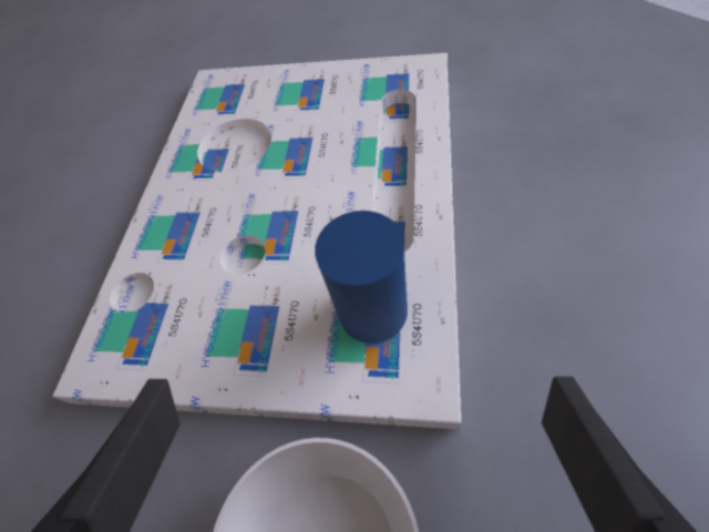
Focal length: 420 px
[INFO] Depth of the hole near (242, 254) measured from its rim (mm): 7mm
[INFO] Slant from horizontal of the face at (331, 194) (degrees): 0°
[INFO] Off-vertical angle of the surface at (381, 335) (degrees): 0°
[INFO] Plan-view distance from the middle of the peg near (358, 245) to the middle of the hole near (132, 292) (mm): 113mm
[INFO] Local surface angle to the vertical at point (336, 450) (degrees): 11°
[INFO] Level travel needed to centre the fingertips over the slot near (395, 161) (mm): 130mm
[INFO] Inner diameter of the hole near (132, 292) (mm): 21mm
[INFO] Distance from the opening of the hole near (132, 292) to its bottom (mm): 5mm
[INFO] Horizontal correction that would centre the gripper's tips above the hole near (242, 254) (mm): 98mm
